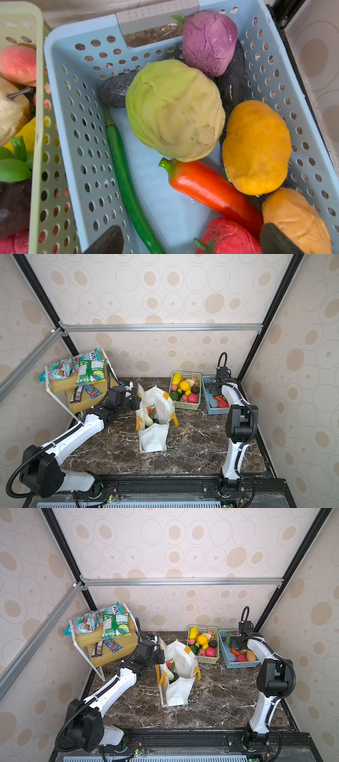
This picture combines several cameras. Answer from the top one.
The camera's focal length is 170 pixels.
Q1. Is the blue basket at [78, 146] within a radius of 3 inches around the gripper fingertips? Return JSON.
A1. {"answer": false}

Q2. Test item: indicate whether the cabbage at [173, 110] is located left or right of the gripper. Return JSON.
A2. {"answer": "left"}

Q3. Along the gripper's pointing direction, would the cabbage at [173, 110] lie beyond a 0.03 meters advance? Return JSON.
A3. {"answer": true}

